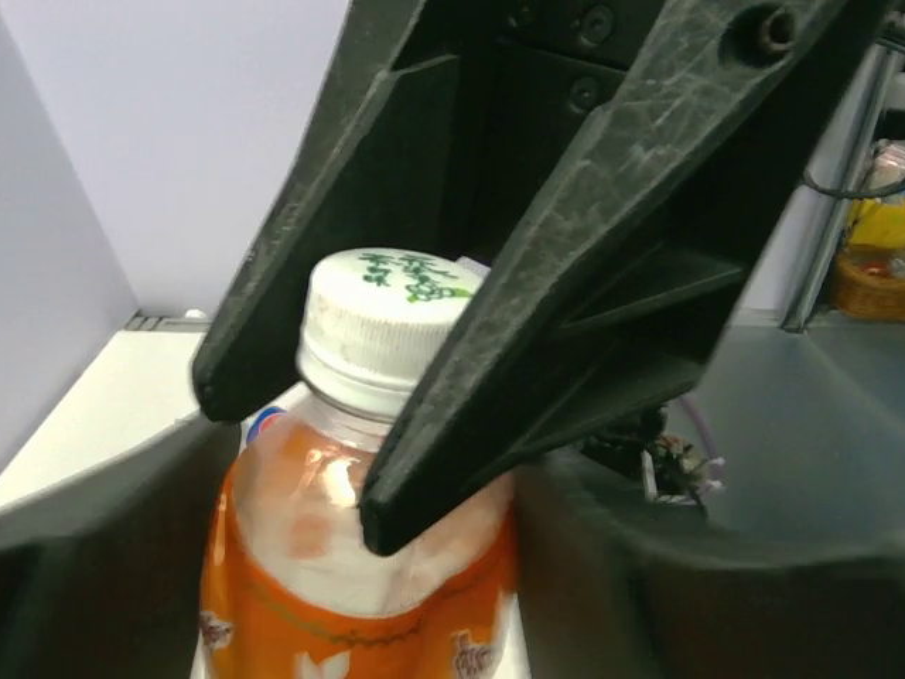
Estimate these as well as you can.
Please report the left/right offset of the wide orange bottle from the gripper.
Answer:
left: 0.4 centimeters
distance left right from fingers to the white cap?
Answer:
right: 0.6 centimeters
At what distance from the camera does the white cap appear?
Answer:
8.4 centimeters
